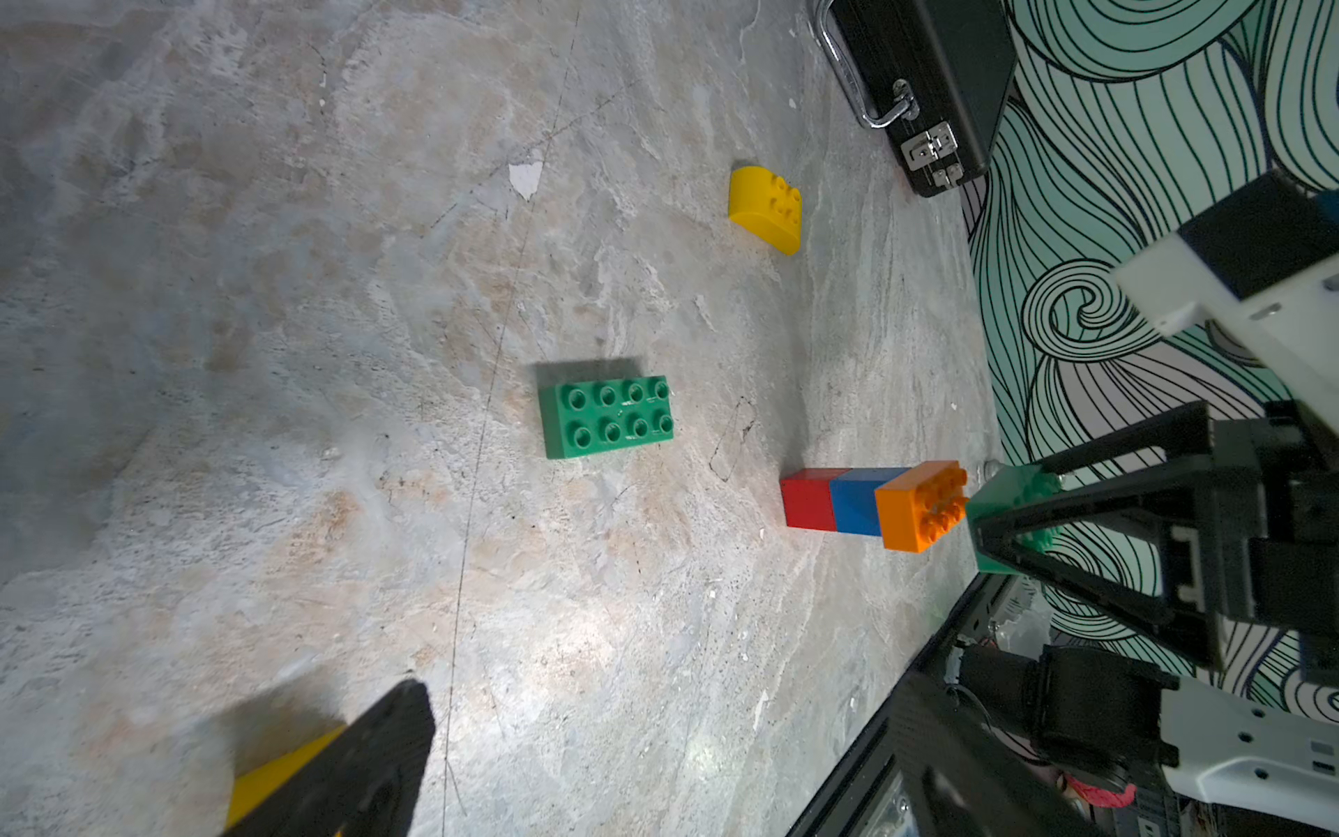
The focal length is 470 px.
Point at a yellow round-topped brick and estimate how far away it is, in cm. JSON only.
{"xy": [766, 210], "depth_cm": 30.7}
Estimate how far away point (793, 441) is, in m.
0.341
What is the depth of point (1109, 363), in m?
0.569
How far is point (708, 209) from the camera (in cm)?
30.1
